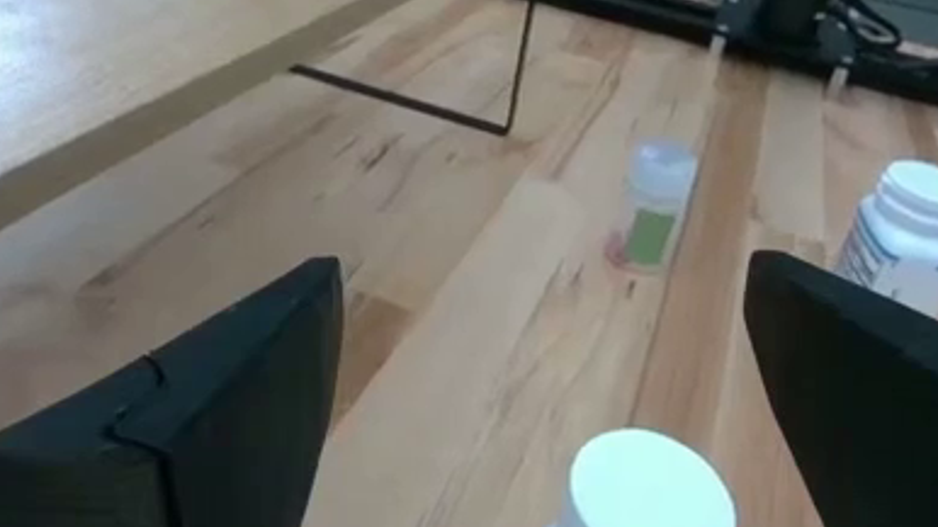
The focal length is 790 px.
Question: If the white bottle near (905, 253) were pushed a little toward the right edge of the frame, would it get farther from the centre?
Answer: yes

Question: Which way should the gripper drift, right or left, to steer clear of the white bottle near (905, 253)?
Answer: left

